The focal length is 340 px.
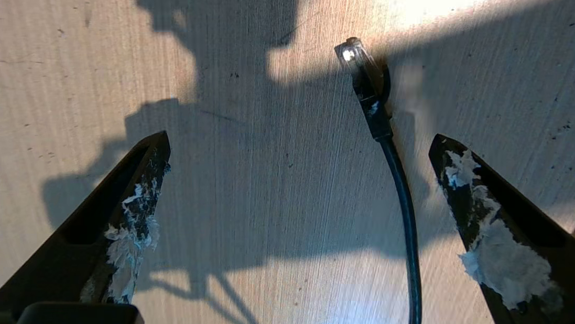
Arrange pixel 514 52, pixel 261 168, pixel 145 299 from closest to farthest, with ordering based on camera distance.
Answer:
pixel 514 52 < pixel 261 168 < pixel 145 299

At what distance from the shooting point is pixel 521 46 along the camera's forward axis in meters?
0.142

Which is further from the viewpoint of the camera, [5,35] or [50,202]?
[50,202]

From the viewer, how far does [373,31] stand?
0.145 meters

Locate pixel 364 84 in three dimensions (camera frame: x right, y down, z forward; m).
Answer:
(0.033, -0.033, 0.146)

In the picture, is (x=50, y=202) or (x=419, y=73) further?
(x=50, y=202)

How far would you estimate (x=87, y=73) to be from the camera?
167 millimetres

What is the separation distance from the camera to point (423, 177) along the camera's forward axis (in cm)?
17.3

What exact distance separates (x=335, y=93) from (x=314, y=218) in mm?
72

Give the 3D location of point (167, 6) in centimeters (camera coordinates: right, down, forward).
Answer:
(-5.4, -6.9, 14.9)

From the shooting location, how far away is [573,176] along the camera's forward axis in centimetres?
16.6

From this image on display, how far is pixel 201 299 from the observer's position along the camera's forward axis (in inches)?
9.20

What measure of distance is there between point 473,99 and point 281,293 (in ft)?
0.517

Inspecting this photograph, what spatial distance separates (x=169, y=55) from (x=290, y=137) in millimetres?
71

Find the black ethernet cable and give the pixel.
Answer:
(407, 211)

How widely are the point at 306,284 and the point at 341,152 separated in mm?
94

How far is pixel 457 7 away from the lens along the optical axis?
13.7 centimetres

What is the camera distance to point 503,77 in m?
0.148
